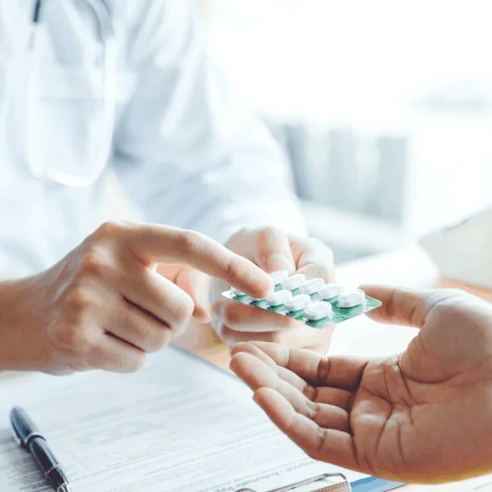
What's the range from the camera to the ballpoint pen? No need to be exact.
0.64 m
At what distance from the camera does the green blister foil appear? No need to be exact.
0.61 m
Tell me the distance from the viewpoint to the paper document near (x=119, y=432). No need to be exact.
0.67 m
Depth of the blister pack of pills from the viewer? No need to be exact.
0.64 m
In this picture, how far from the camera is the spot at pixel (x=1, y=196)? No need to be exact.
0.87 m
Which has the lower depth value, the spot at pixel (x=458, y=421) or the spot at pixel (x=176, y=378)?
the spot at pixel (x=458, y=421)
